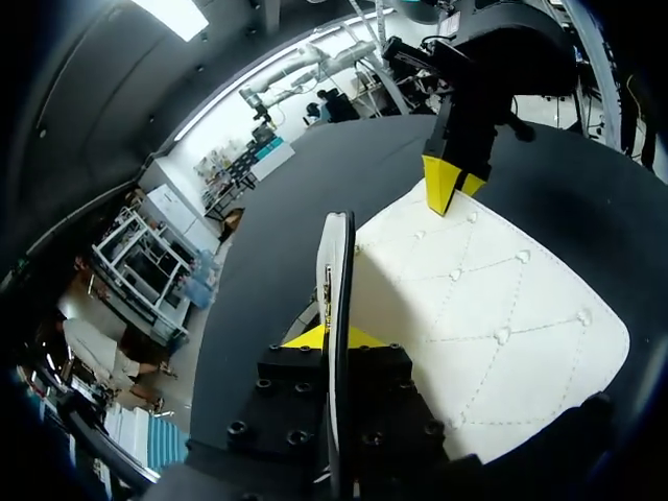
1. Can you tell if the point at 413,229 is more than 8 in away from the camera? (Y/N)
N
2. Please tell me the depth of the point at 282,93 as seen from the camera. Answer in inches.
79.4 in
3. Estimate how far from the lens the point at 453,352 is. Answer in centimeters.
8.8 cm
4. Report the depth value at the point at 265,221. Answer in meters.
0.608 m
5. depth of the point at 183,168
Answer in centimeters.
457.3 cm
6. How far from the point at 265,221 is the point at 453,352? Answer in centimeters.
59.2 cm
